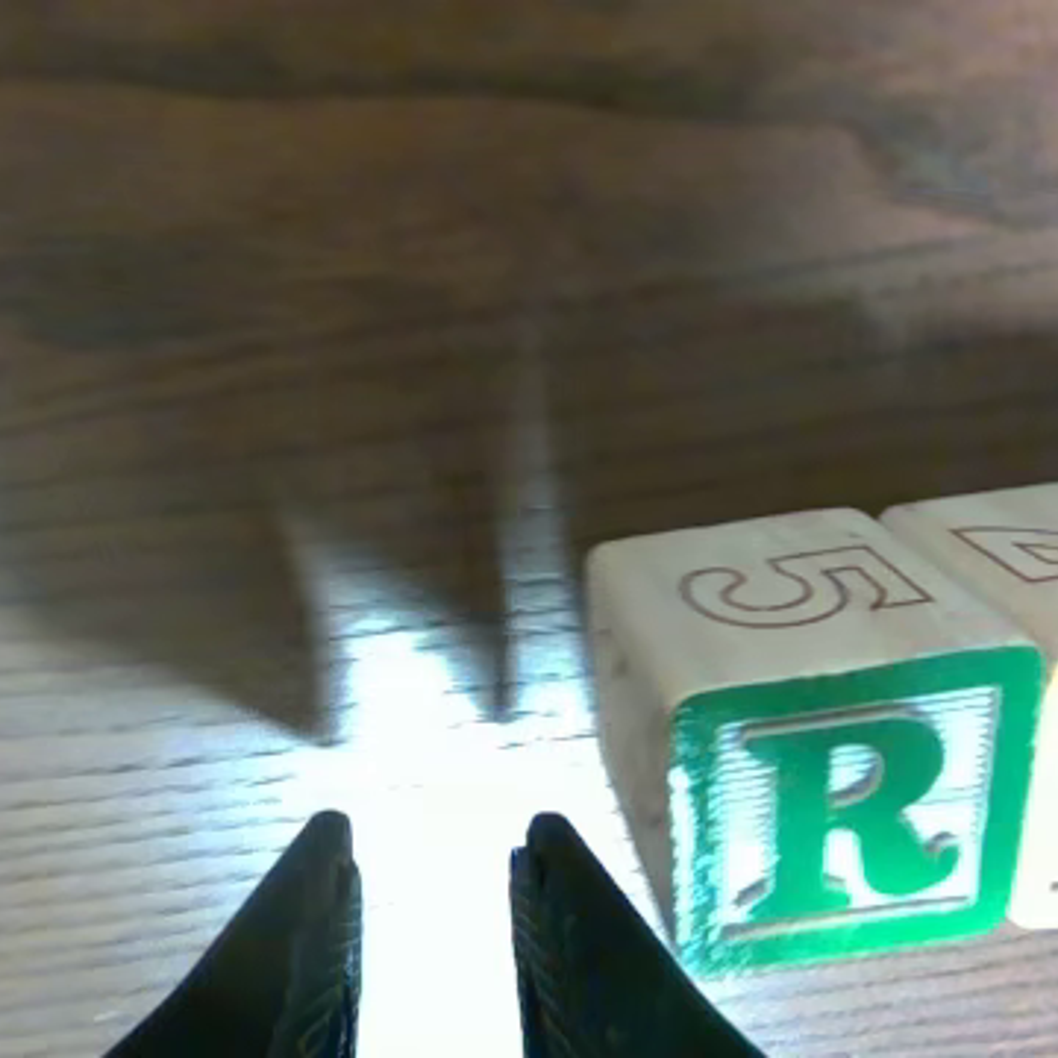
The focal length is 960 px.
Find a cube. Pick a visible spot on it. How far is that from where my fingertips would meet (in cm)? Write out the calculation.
Where the fingertips would meet: pixel (420, 868), depth ≈ 9.5 cm
Cube: pixel (818, 689), depth ≈ 7.3 cm
Forward = object depth − fingertip depth = 7.3 − 9.5 = -2.2 cm
Right of the fingertips ≈ 3.1 cm
Down from the fingertips ≈ -2.2 cm
Straight-line distance = √(forward² + right² + down²) = √((-2.2)² + 3.1² + (-2.2)²) = 4.4 cm
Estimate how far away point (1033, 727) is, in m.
0.075
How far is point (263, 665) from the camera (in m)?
0.102
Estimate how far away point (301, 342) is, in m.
0.090
